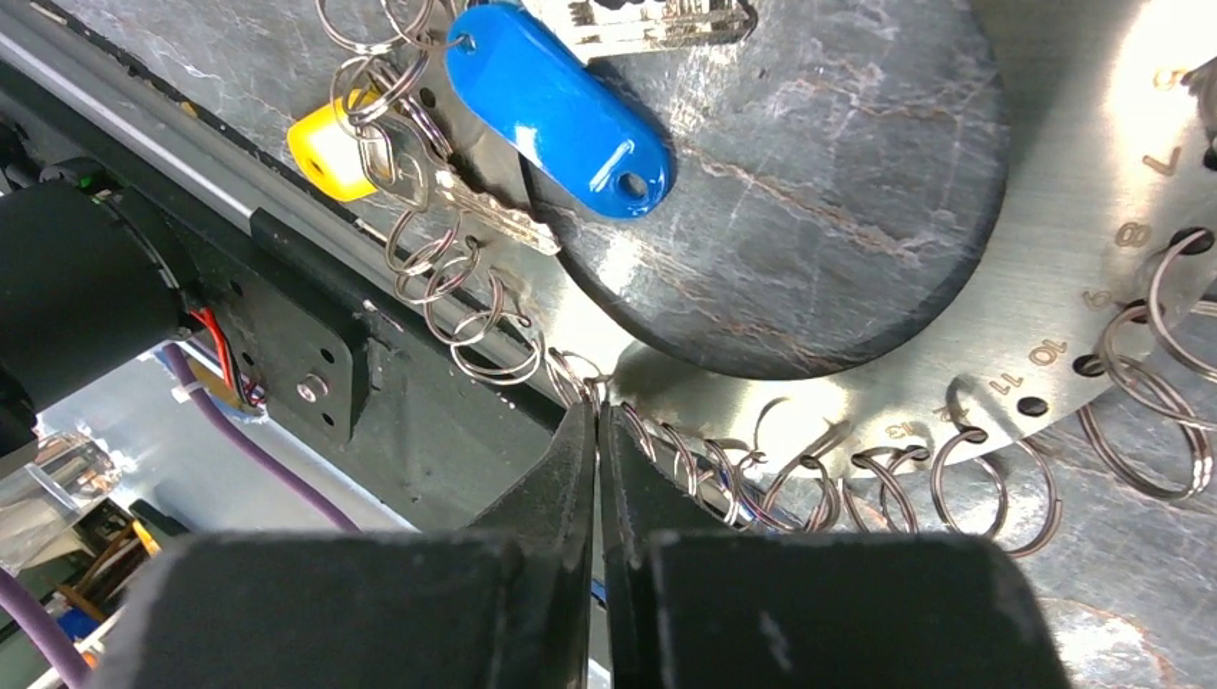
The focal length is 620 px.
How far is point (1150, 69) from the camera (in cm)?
7.5
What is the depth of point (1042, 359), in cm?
10.2
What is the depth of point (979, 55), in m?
0.083
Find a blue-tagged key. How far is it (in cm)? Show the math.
Location: (525, 86)
Edges: (520, 150), (590, 76)
Apparent size = sqrt((590 - 520)^2 + (150 - 76)^2) = 102 px
Physical size ≈ 1.9 cm
Depth = focal length * physical size / apparent size = 620 * 1.9 / 102 = 11.5 cm
